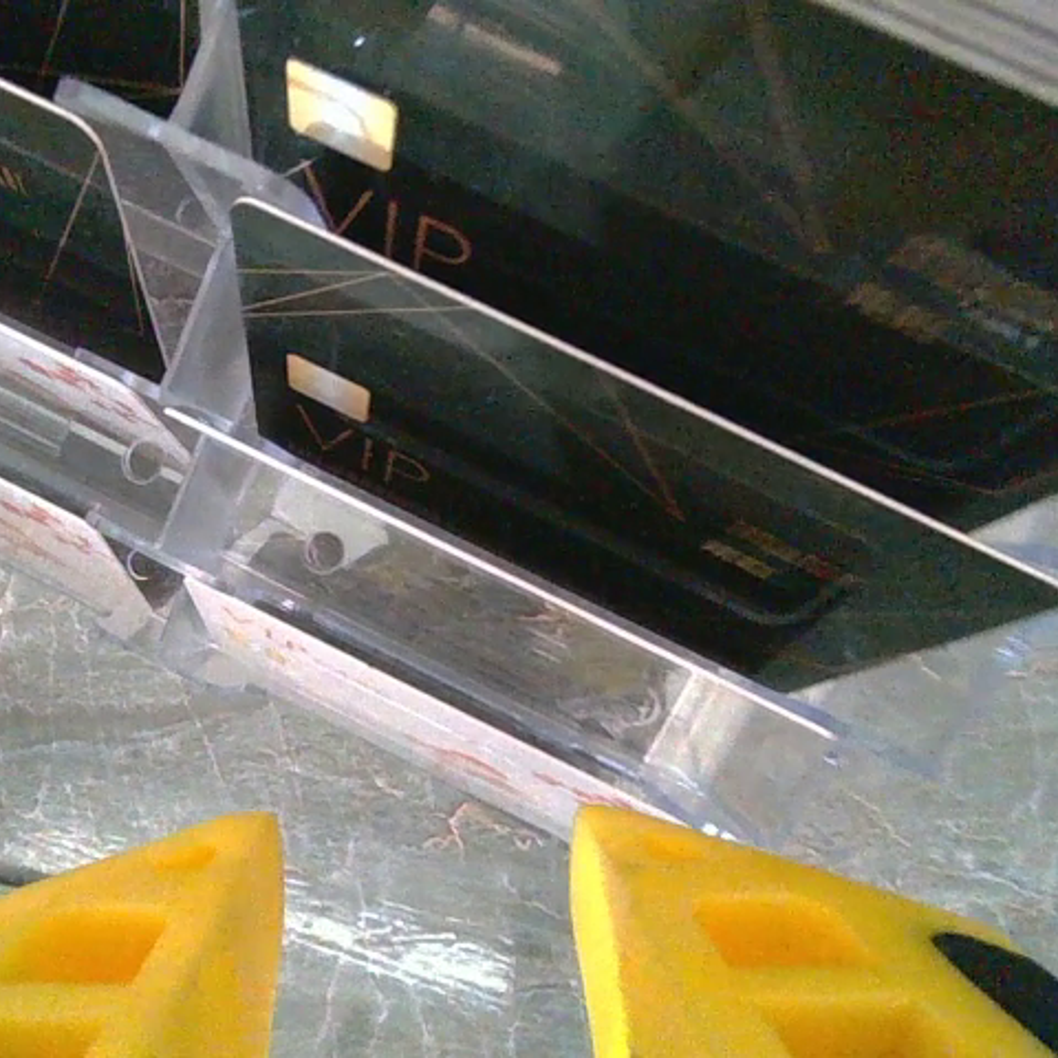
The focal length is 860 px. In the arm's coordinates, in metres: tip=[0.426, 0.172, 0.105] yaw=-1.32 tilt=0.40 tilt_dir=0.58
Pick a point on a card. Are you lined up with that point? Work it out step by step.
Card: at (510, 439)
Going straight down, the gripper lands at: (477, 662)
Offset right in the image ≈ 0.009 m
Offset up in the image ≈ 0.044 m
Image right, in the arm's axes = (cos(yaw), sin(yaw)) = (cos(-1.32), sin(-1.32)) = (0.248, -0.969)
Image up, in the arm's axes = (-sin(yaw), cos(yaw)) = (0.969, 0.248)
Move = offset right × image right + offset up × image up = 0.009 × (0.248, -0.969) + 0.044 × (0.969, 0.248) = (0.045, 0.002) m
New position = tip + move = (0.426, 0.172) + (0.045, 0.002) = (0.471, 0.174) m
Distance to move = √(0.045² + 0.002²) = 0.045 m
Lined up (within 0.02 m)? 0.045 ≥ 0.02, so no
